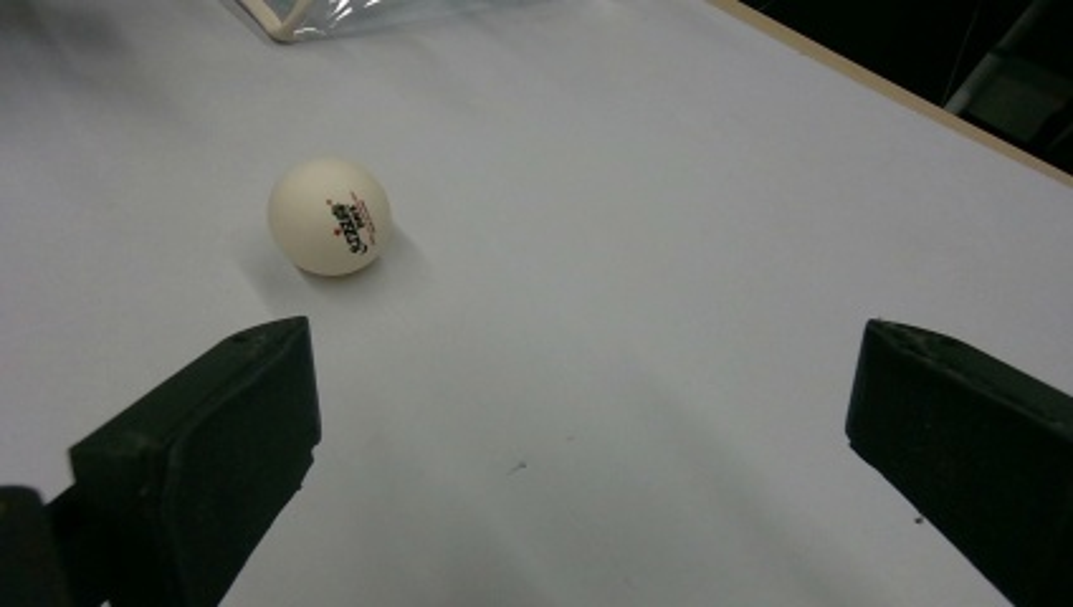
Prompt: Depth of the ping-pong ball from the viewer?
a: 22 inches b: 12 inches c: 7 inches
Response: c: 7 inches

Prompt: Planning a pinch grasp: is the ping-pong ball narrower than the 0.6 inches finger gap?
a: Yes b: No
Response: b: No

